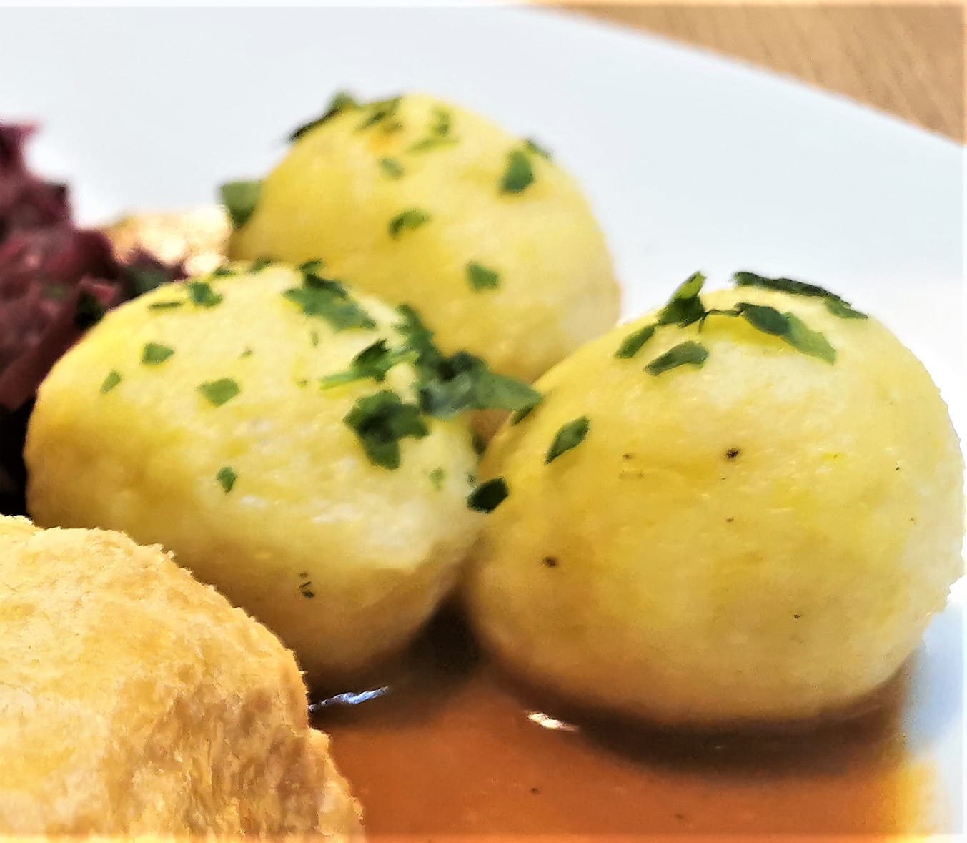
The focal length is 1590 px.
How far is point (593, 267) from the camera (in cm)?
22.1
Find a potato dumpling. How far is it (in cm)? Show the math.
Position in the image: (262, 456)
Edge pixels: (76, 347), (455, 568)
Size in the image = √((455 - 76)² + (568 - 347)²) = 439 px
True size ≈ 5.1 cm
Distance from the camera = focal length · true size / size in the image = 1590 · 5.1 / 439 = 18.5 cm
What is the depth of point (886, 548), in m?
0.177
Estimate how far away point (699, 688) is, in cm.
18.2
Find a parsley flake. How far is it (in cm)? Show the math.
Position in the image: (802, 290)
Edge pixels: (736, 273), (868, 317)
Size in the image = √((868 - 736)² + (317 - 273)²) = 139 px
True size ≈ 1.7 cm
Distance from the camera = focal length · true size / size in the image = 1590 · 1.7 / 139 = 19.4 cm
